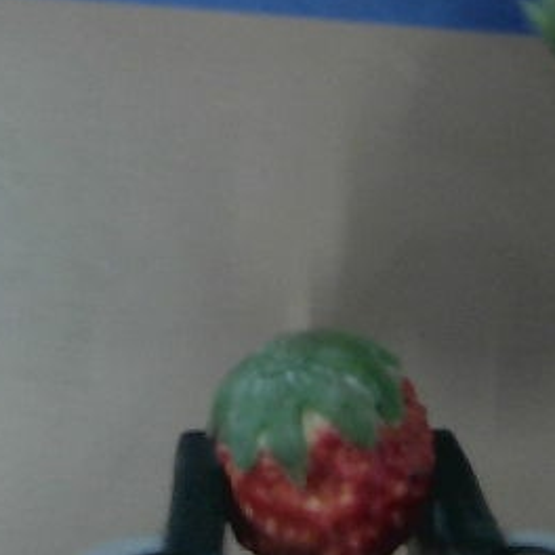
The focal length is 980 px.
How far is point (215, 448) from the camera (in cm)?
14.8
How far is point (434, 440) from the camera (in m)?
0.15
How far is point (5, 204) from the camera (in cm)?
17.7
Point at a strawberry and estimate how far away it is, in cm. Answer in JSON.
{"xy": [320, 432], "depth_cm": 12.4}
